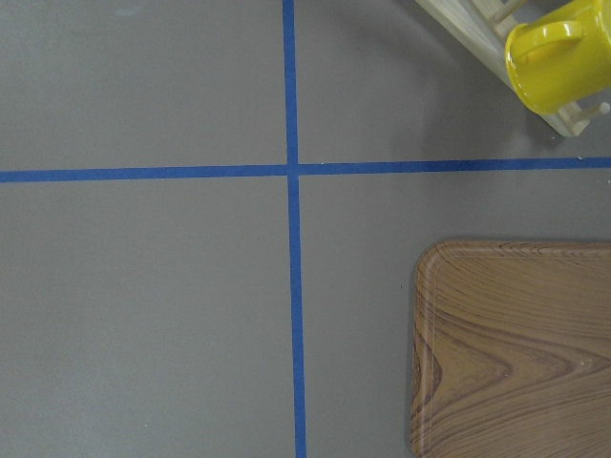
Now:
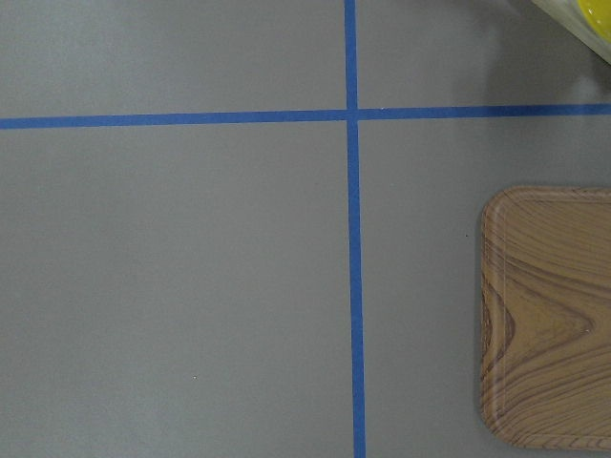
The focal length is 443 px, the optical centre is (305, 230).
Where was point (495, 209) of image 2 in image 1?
[428, 265]
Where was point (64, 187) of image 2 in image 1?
[6, 243]
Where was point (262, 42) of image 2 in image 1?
[200, 94]
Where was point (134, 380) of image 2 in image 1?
[88, 426]
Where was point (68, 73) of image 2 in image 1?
[0, 126]
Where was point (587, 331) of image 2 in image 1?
[506, 376]
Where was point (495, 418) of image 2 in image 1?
[422, 453]
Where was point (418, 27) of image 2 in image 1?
[358, 80]
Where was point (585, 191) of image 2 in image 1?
[511, 246]
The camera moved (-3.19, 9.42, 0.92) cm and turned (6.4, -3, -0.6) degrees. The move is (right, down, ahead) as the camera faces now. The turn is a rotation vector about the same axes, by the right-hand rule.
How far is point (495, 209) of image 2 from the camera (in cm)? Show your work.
Same point in image 1: (428, 265)
Lens distortion: small
Corrected for the turn = (428, 265) rotated by (-6.4, 3, 0.6) degrees = (455, 318)
Disparity in y = 318 − 209 = 109 px
Pixels from centre = 318 − 230 = 88 px
Depth = (focal length × move down − pixels from centre × move ahead) ÷ disparity = (443 × 9.42 − 88 × 0.92) ÷ 109 = (4173.06 − 80.96) ÷ 109 = 4092.1 ÷ 109 = 37.5 cm
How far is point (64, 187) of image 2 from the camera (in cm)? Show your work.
Same point in image 1: (6, 243)
Lens distortion: small
Corrected for the turn = (6, 243) rotated by (-6.4, 3, 0.6) degrees = (36, 289)
Disparity in y = 289 − 187 = 102 px
Pixels from centre = 289 − 230 = 59 px
Depth = (focal length × move down − pixels from centre × move ahead) ÷ disparity = (443 × 9.42 − 59 × 0.92) ÷ 102 = (4173.06 − 54.28) ÷ 102 = 4118.78 ÷ 102 = 40.4 cm
